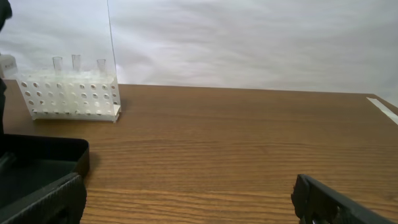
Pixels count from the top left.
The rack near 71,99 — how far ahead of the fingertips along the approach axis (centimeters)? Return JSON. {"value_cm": 30.9}
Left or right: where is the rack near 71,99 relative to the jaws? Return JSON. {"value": "left"}
